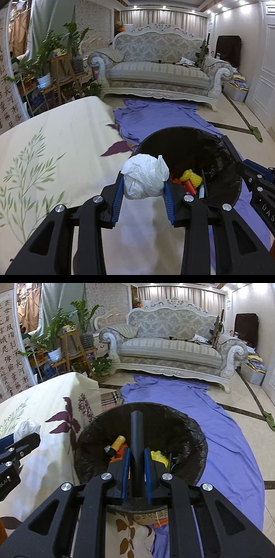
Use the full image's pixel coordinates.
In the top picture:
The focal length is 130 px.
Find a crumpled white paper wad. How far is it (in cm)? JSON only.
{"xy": [145, 176], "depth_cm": 9.9}
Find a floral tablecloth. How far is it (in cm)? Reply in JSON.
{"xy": [41, 148], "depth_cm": 21.0}
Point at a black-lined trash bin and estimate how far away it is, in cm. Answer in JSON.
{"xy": [191, 148], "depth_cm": 37.8}
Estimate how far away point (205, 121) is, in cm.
133.9
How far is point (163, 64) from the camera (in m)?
1.364
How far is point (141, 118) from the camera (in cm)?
134.7
